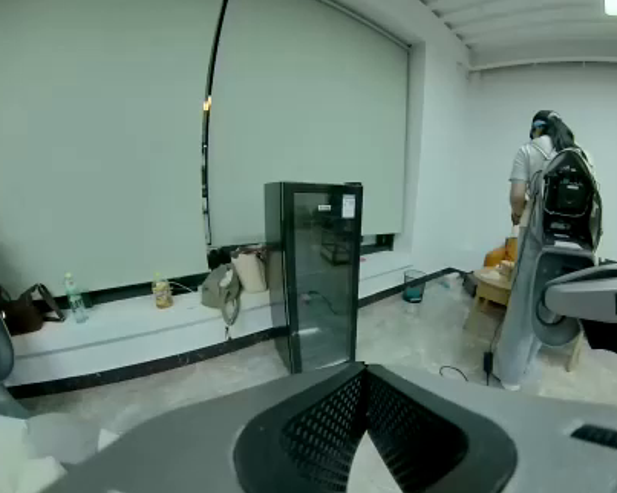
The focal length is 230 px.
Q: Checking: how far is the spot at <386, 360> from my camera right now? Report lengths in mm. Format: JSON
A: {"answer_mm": 1277}
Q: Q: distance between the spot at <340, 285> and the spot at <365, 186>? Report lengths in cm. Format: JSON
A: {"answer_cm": 114.1}
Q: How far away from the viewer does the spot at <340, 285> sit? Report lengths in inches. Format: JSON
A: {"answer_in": 44.7}
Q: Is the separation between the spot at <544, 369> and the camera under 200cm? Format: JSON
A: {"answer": true}
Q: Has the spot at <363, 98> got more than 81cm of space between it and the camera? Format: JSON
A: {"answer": true}
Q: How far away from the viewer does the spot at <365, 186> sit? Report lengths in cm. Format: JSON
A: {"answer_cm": 194.8}
